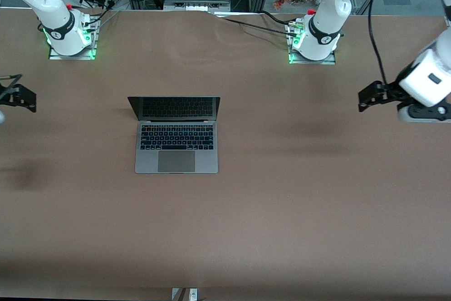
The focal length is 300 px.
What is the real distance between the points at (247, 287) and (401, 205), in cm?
62.7
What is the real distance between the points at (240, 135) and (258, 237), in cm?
38.3
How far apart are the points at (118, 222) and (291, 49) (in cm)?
100.2
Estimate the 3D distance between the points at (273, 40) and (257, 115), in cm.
37.3
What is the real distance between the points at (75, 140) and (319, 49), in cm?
103.4
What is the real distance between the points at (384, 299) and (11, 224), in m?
1.271
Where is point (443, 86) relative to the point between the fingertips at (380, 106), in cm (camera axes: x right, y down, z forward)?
-3.6, 0.5, -21.2
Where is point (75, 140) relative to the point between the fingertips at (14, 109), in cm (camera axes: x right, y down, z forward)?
-0.6, 4.6, 40.2
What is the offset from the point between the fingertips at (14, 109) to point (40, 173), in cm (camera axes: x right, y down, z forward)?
-11.7, 17.3, 36.0
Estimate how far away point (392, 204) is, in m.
1.055
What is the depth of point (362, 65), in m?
1.238
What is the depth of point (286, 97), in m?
1.193
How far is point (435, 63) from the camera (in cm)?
47.7
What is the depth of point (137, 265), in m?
0.991
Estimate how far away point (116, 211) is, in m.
1.045
